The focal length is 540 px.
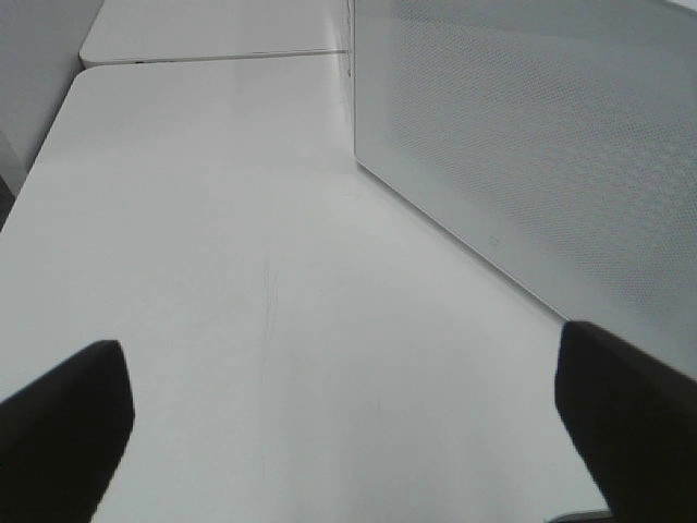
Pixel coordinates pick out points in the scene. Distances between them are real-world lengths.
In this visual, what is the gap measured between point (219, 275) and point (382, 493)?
0.226 metres

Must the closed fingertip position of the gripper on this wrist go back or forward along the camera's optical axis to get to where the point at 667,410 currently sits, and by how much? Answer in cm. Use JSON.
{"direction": "back", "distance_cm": 3.5}

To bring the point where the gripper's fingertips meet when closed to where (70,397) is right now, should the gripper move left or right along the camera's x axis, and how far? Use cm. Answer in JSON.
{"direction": "left", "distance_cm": 4.9}

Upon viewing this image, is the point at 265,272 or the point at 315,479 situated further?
the point at 265,272

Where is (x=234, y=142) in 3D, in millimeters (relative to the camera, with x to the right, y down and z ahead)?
(-124, -106, 597)

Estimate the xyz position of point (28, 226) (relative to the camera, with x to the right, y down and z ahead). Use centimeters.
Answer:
(-30.5, -1.1, 52.1)

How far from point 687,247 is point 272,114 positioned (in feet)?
1.483

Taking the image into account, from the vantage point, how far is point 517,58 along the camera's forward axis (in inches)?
13.04

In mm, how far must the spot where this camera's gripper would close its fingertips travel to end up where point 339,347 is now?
307

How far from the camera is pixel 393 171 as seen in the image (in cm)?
50.5

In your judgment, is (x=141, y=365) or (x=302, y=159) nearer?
(x=141, y=365)

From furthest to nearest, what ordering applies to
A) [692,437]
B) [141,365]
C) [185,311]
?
[185,311]
[141,365]
[692,437]

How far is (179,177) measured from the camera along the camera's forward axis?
0.561 m

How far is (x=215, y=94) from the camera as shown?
658mm

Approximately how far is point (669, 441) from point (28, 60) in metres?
0.694

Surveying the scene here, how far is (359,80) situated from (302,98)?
7.44 inches

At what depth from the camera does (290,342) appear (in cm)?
42.7

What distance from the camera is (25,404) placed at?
0.090 metres

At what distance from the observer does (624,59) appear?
0.280 m

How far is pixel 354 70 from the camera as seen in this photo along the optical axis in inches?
18.50

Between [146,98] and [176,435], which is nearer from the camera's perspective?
[176,435]

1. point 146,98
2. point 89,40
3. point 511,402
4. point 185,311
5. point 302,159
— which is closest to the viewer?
point 511,402

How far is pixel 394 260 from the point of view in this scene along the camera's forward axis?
1.569 feet

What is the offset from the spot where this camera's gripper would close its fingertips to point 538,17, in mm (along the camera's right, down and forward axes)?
(109, -156, 187)

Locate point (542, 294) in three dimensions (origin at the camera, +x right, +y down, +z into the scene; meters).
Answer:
(0.155, 0.045, 0.426)

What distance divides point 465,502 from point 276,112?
0.452m

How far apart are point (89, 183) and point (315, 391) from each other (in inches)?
13.24
